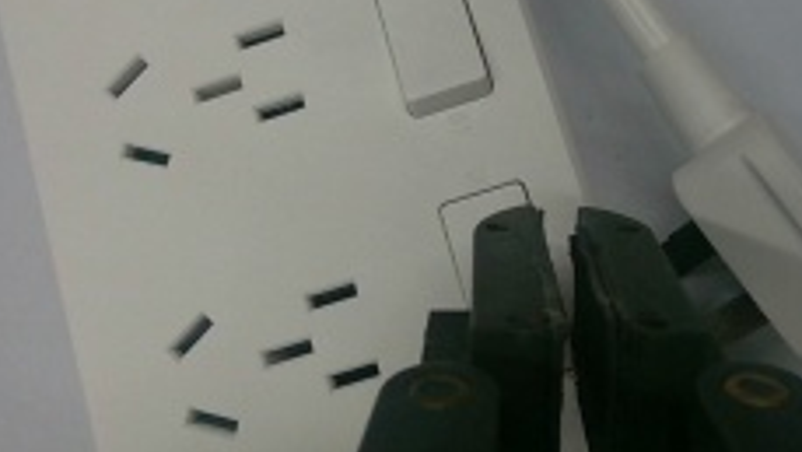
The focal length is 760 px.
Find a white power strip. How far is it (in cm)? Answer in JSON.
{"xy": [292, 113], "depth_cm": 12.2}
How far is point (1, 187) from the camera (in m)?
0.151
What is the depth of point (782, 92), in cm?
14.2
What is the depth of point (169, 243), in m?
0.121
